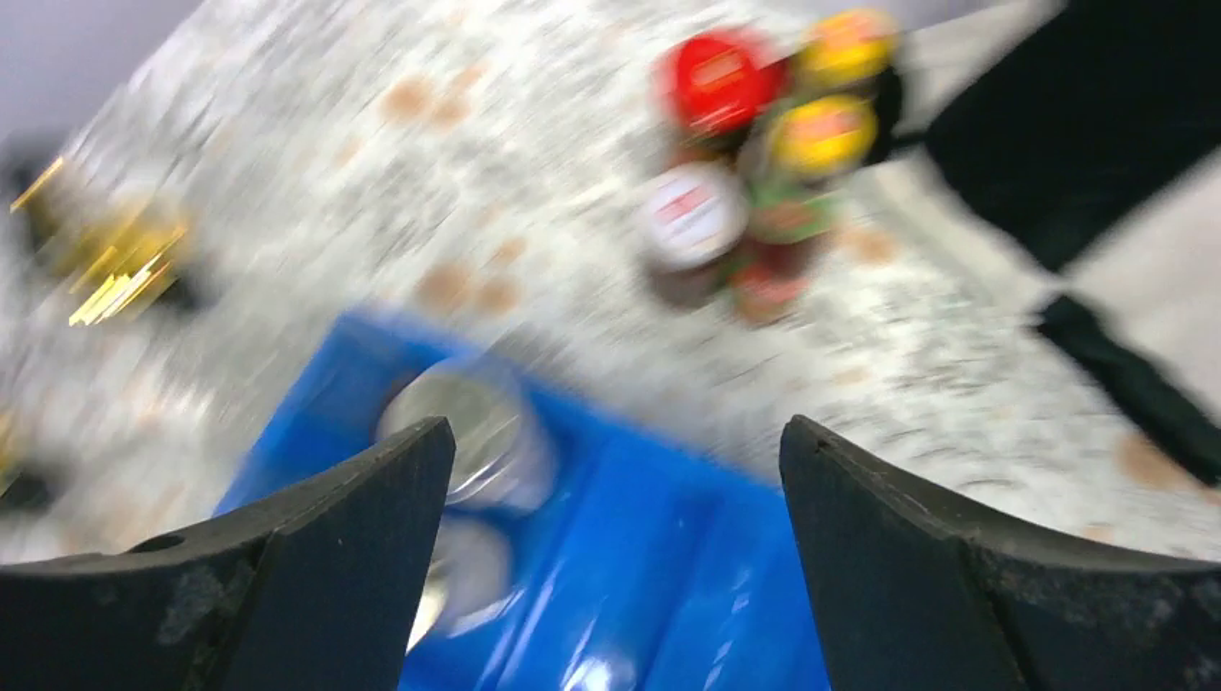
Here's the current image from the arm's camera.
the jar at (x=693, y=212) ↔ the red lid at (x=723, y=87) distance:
71 millimetres.
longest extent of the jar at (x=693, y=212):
93 millimetres.
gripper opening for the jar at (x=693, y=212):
56 millimetres.
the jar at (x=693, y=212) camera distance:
372 millimetres.
